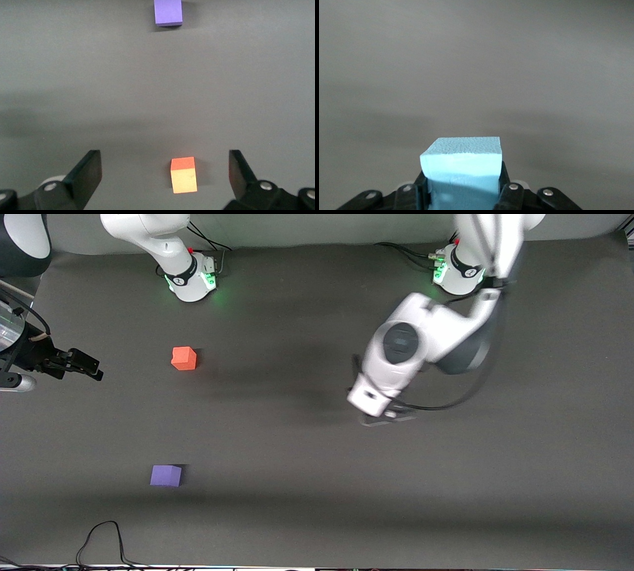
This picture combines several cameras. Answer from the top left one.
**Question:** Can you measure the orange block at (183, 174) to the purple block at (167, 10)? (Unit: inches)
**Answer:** 15.6 inches.

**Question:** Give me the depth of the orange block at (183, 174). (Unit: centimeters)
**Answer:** 53.8 centimeters.

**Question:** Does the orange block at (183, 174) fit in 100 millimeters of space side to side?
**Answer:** Yes.

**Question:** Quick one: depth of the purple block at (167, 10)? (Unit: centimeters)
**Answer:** 49.4 centimeters.

